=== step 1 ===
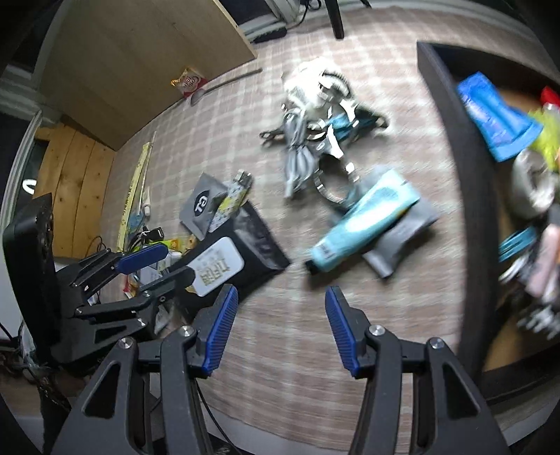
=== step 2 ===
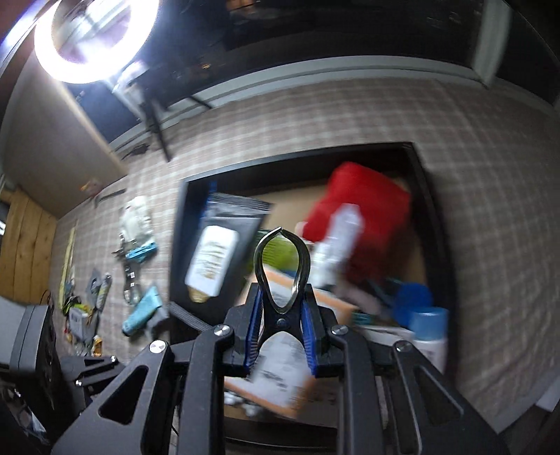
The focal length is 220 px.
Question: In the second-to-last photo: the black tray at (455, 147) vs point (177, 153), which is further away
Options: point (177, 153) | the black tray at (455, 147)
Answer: point (177, 153)

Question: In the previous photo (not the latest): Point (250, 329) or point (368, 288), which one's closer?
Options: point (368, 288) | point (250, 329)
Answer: point (368, 288)

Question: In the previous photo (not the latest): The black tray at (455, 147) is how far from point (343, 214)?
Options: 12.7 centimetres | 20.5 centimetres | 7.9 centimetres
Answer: 12.7 centimetres

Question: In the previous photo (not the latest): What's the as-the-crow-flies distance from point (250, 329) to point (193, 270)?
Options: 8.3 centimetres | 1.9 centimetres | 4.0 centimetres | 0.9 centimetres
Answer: 8.3 centimetres

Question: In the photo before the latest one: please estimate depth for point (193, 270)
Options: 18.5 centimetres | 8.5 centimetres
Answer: 18.5 centimetres

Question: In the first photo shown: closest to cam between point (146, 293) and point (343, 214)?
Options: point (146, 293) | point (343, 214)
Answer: point (146, 293)

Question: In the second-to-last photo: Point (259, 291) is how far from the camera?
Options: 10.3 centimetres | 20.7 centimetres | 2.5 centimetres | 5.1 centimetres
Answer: 20.7 centimetres

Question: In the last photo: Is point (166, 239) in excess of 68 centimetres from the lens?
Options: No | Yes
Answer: No

